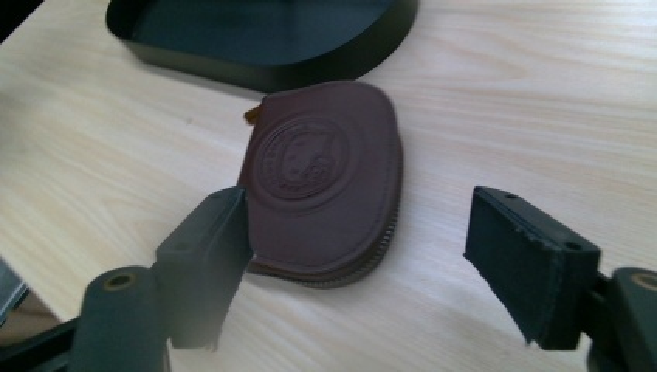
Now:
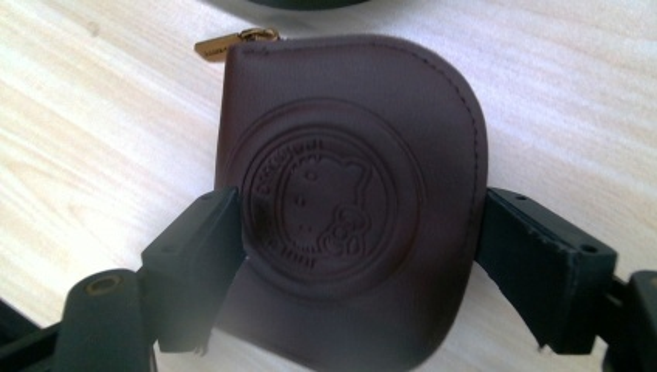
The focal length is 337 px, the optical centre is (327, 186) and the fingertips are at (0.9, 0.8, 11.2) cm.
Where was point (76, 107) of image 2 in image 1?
[164, 161]
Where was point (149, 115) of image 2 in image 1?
[208, 158]
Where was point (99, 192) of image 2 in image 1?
[160, 209]
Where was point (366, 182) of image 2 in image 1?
[331, 141]
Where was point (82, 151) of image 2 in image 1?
[158, 185]
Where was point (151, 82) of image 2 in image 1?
[214, 141]
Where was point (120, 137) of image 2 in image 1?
[185, 173]
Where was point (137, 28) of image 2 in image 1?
[214, 116]
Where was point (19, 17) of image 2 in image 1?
[148, 122]
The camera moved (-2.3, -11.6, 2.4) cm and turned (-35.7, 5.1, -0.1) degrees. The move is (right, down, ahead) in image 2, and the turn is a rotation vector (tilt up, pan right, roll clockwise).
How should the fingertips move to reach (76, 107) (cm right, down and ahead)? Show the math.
Same point in image 1: (164, 161)
Lens distortion: small
With the camera's turn undone = (164, 161) rotated by (35.7, -5.1, 0.1) degrees = (65, -107)
Parallax in y = -107 - 107 = -214 px
Pixels from centre = -107 - 186 = -293 px
Depth = (focal length * move down - pixels from centre * move ahead) / parallax = (337 * (-11.6) - (-293) * 2.4) / (-214) = (-3909.2 - (-703.2)) / (-214) = -3206 / (-214) = 15.0 cm
Right of the camera ≈ -11.3 cm
Down from the camera ≈ -3.6 cm
From the fingertips = (right, down, depth) - fingertips = (-11.3, -3.6, 15.0) - (0.9, 0.8, 11.2) = (-12.2, -4.4, 3.8) cm
Between the fingers? no
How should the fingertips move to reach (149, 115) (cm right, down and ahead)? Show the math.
Same point in image 1: (208, 158)
Lens distortion: small
With the camera's turn undone = (208, 158) rotated by (35.7, -5.1, 0.1) degrees = (128, -110)
Parallax in y = -110 - 115 = -225 px
Pixels from centre = -110 - 186 = -296 px
Depth = (focal length * move down - pixels from centre * move ahead) / parallax = (337 * (-11.6) - (-296) * 2.4) / (-225) = (-3909.2 - (-710.4)) / (-225) = -3198.8 / (-225) = 14.2 cm
Right of the camera = (x - centre x) * depth / focal length = (149 - 327) * 14.2 / 337 = -7.5 cm
Down from the camera = (y - centre y) * depth / focal length = (115 - 186) * 14.2 / 337 = -3.0 cm
From the fingertips = (right, down, depth) - fingertips = (-7.5, -3.0, 14.2) - (0.9, 0.8, 11.2) = (-8.4, -3.8, 3.0) cm
Between the fingers? no
